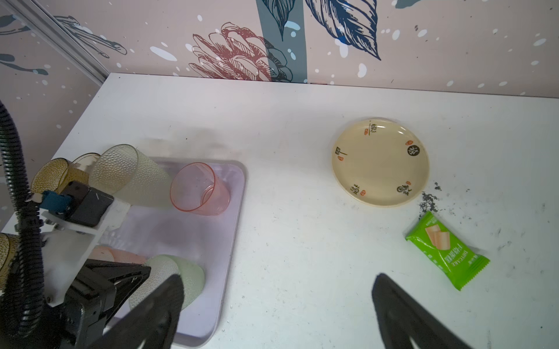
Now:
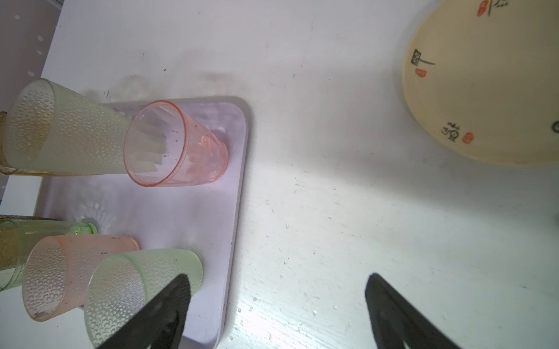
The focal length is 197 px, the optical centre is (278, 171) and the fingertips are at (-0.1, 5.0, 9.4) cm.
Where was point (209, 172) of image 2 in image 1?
[217, 208]
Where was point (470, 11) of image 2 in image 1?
[361, 132]
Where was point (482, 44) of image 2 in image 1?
[367, 148]
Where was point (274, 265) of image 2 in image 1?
[258, 271]
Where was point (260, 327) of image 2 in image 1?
[245, 318]
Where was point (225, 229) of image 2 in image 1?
[224, 248]
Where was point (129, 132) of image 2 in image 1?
[175, 179]
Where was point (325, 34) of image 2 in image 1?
[292, 132]
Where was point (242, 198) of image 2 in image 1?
[238, 226]
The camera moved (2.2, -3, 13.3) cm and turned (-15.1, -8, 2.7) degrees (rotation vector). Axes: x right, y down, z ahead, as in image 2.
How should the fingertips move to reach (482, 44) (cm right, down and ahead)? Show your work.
In image 1: (367, 148)
Lens distortion: small
With the camera's turn undone = (367, 148) rotated by (15.1, 8, -2.7) degrees = (409, 82)
Parallax in x = 409 - 482 = -73 px
Pixels from centre = 409 - 278 = 131 px
Depth = (focal length * move right - pixels from centre * move ahead) / parallax = (197 * 2.2 - 131 * 13.3) / (-73) = (433.4 - 1742.3) / (-73) = -1308.9 / (-73) = 17.9 cm
Right of the camera ~ 18.7 cm
Down from the camera ~ -10.9 cm
Offset = (right, down, depth) - fingertips = (18.7, -10.9, 17.9) - (-0.1, 5.0, 9.4) = (18.8, -15.9, 8.5) cm
If I closed now, would that point be between the fingertips? no
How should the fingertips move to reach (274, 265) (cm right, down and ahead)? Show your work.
In image 1: (258, 271)
Lens distortion: small
With the camera's turn undone = (258, 271) rotated by (15.1, 8, -2.7) degrees = (289, 212)
Parallax in y = 212 - 265 = -53 px
Pixels from centre = 212 - 171 = 41 px
Depth = (focal length * move down - pixels from centre * move ahead) / parallax = (197 * (-3) - 41 * 13.3) / (-53) = (-591 - 545.3) / (-53) = -1136.3 / (-53) = 21.4 cm
Right of the camera ~ -0.5 cm
Down from the camera ~ 9.6 cm
Offset = (right, down, depth) - fingertips = (-0.5, 9.6, 21.4) - (-0.1, 5.0, 9.4) = (-0.4, 4.6, 12.0) cm
If I closed now, would that point be between the fingertips? no
